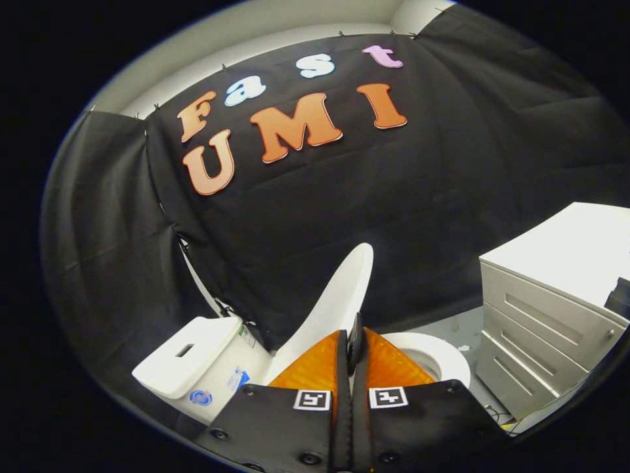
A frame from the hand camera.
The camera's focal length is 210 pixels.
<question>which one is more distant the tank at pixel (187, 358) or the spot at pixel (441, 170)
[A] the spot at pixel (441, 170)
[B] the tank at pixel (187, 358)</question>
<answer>A</answer>
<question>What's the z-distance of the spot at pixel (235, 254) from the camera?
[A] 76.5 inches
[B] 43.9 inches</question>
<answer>B</answer>
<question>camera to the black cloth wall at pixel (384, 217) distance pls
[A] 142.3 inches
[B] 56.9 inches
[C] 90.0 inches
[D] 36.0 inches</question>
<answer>D</answer>
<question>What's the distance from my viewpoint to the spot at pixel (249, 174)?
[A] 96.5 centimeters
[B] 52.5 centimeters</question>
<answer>A</answer>
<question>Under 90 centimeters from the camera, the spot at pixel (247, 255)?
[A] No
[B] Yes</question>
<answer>A</answer>
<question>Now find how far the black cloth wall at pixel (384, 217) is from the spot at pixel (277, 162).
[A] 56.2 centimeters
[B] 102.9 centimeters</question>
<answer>A</answer>
